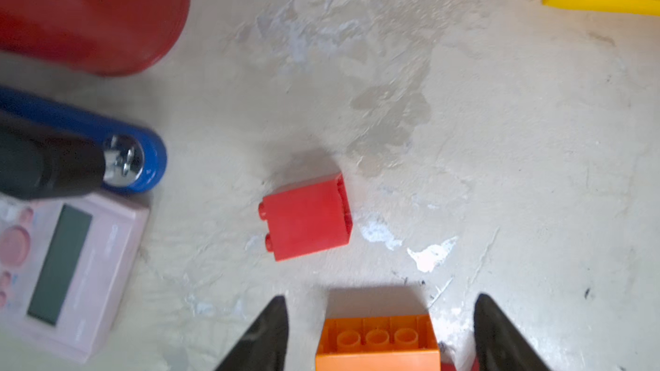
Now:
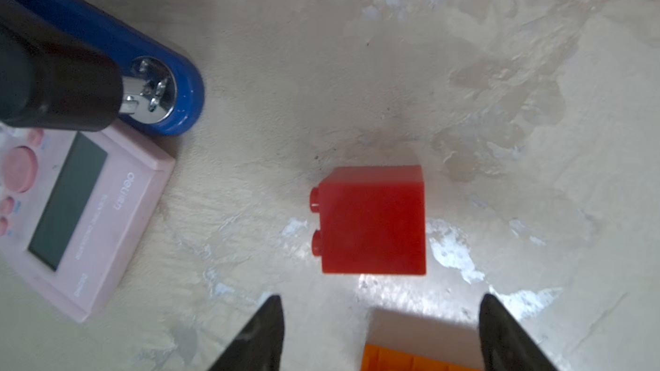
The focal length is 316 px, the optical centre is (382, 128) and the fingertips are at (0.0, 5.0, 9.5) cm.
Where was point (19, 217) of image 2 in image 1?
[16, 287]
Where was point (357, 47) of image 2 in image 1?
[280, 95]
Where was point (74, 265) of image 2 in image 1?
[72, 314]
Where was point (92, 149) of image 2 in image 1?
[78, 215]
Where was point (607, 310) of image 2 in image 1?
[490, 244]
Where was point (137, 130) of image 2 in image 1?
[114, 193]
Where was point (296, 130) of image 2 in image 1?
[244, 165]
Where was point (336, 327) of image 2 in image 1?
[300, 312]
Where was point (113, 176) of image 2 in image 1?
[100, 232]
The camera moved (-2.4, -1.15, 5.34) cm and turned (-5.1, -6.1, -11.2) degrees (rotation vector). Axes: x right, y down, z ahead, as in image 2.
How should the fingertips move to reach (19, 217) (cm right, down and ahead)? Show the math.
In image 1: (16, 287)
Lens distortion: small
With the camera's turn undone = (16, 287) rotated by (5.1, 6.1, 11.2) degrees = (77, 178)
Shift in x = 77 - 19 = 58 px
Pixels from centre = 77 - 382 = -305 px
Depth = (focal length * move right - pixels from centre * move ahead) / shift = (316 * (-2.4) - (-305) * 5.34) / 58 = (-758.4 - (-1628.7)) / 58 = 870.3 / 58 = 15.0 cm
Right of the camera ≈ -17.3 cm
Down from the camera ≈ 4.0 cm
From the fingertips = (right, down, depth) - fingertips = (-17.3, 4.0, 15.0) - (0.0, 5.0, 9.5) = (-17.3, -1.0, 5.5) cm
Between the fingers? no
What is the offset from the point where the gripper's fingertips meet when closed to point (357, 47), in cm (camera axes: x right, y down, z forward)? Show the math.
In image 1: (280, 95)
Lens distortion: small
With the camera's turn undone = (280, 95) rotated by (5.1, 6.1, 11.2) degrees = (325, 52)
Shift in x = 325 - 357 = -32 px
Pixels from centre = 325 - 382 = -57 px
Depth = (focal length * move right - pixels from centre * move ahead) / shift = (316 * (-2.4) - (-57) * 5.34) / (-32) = (-758.4 - (-304.38)) / (-32) = -454.02 / (-32) = 14.2 cm
Right of the camera ≈ -1.1 cm
Down from the camera ≈ -3.4 cm
From the fingertips = (right, down, depth) - fingertips = (-1.1, -3.4, 14.2) - (0.0, 5.0, 9.5) = (-1.1, -8.4, 4.7) cm
Between the fingers? no
